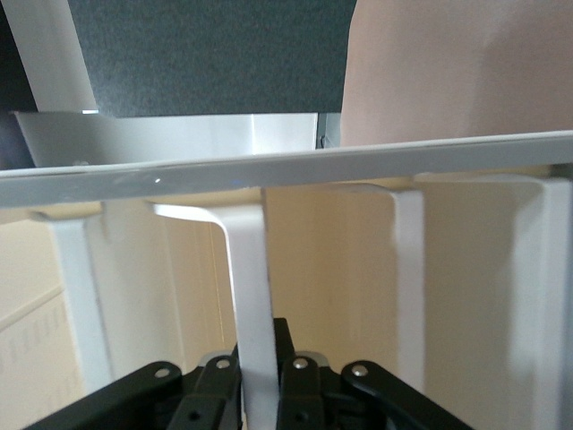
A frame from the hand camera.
Given the point at (93, 279) and the point at (502, 212), the farther one from the lens is the point at (502, 212).
The depth at the point at (182, 180) is 12.4 cm.
The z-distance from the camera to the point at (379, 402) is 9.9 cm.
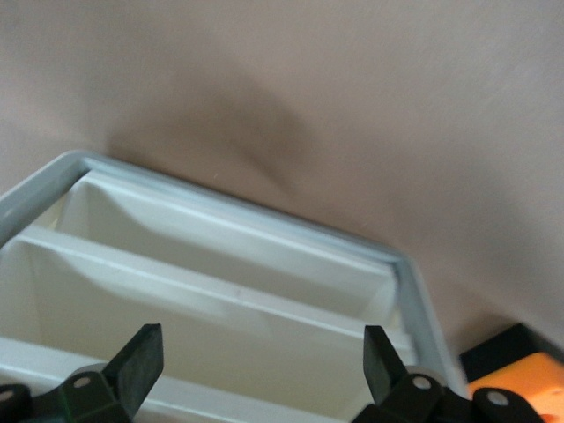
Given the point at (112, 352) and the point at (527, 92), the farther one from the lens is the point at (112, 352).
The depth at the point at (443, 146) is 23.3 cm.
The z-distance from the camera to the point at (259, 154) is 25.2 cm.
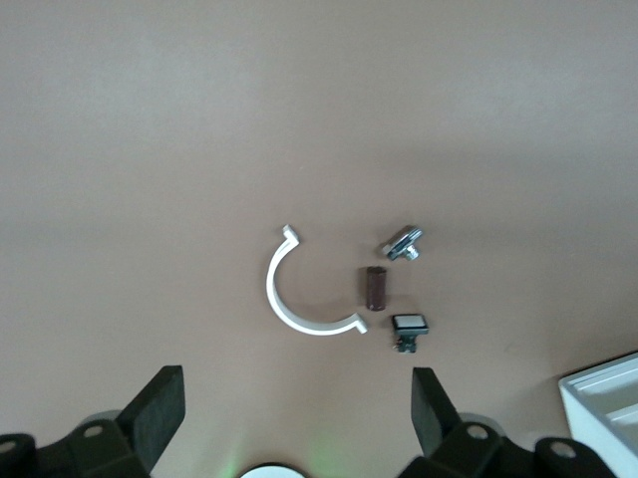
Given the point at (242, 125) and the point at (407, 422), the farther one from the lens is the point at (407, 422).
The depth at the point at (497, 318) is 61.1 cm.
The z-distance from the camera to the point at (214, 136) is 51.0 cm.
